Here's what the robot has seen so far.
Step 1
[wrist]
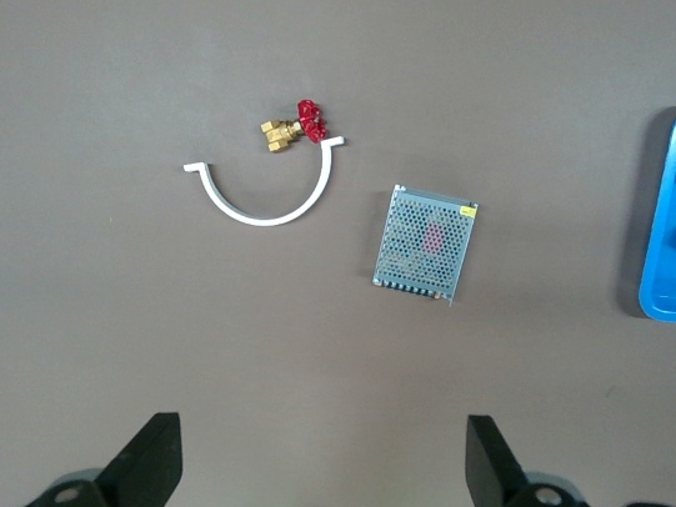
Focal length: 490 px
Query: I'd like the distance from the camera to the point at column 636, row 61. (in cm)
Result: I'd estimate 56.2 centimetres.
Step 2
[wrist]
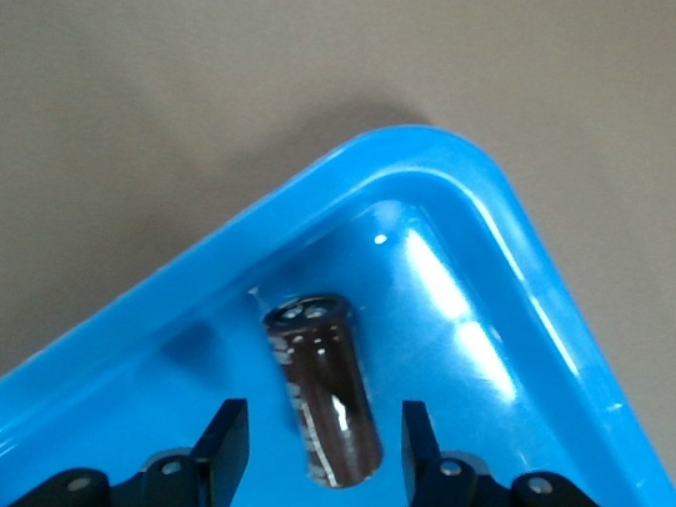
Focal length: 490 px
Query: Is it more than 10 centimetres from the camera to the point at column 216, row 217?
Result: Yes.
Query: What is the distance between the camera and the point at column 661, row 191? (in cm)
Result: Estimated at 17.9 centimetres.
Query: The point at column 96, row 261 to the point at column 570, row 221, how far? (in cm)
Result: About 17.2 centimetres.
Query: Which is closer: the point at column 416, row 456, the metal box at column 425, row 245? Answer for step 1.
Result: The metal box at column 425, row 245 is in front.
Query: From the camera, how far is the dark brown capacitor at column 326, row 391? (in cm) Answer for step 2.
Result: The camera is 15.1 centimetres from the dark brown capacitor at column 326, row 391.
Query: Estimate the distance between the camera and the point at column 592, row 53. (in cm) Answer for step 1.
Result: Roughly 56.4 centimetres.
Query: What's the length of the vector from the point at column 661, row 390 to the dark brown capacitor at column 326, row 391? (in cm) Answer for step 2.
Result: approx 15.2 centimetres
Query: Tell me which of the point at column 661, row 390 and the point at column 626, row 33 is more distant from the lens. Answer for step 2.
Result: The point at column 661, row 390 lies farther out.
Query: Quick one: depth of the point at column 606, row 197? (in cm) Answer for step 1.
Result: Its depth is about 59.3 centimetres.
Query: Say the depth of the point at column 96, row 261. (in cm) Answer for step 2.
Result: Somewhere near 16.9 centimetres.
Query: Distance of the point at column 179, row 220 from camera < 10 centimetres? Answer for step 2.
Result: No.
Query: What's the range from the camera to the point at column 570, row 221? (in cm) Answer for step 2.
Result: Its depth is about 17.9 centimetres.
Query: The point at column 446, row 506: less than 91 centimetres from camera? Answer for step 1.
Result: Yes.
